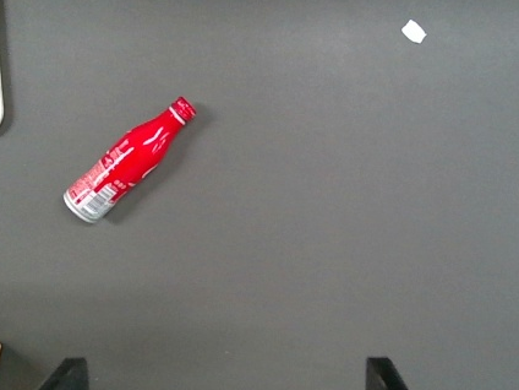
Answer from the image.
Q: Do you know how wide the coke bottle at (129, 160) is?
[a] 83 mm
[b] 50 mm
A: [b]
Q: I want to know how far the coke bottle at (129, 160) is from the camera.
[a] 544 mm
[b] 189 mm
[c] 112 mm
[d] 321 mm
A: [a]
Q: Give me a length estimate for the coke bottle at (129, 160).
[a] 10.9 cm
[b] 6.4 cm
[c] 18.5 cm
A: [c]
